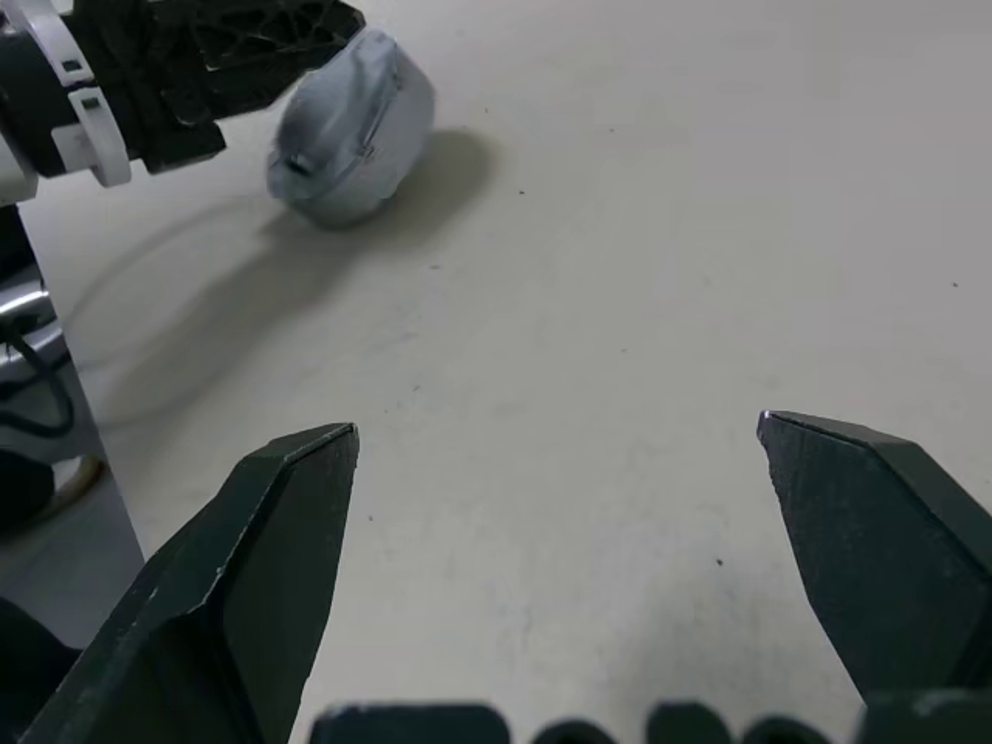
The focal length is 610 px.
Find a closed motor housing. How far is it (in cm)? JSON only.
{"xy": [344, 126], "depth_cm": 24.9}
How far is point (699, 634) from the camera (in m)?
0.139
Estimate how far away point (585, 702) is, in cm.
13.7
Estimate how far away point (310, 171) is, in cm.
25.5
